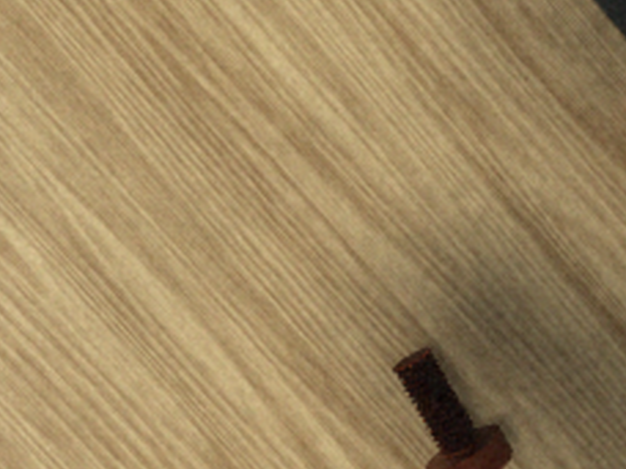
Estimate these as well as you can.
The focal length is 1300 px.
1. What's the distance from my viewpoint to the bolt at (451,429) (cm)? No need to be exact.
34 cm.
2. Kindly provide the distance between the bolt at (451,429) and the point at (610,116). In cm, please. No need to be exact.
10 cm.
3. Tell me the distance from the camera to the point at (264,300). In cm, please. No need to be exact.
35 cm.
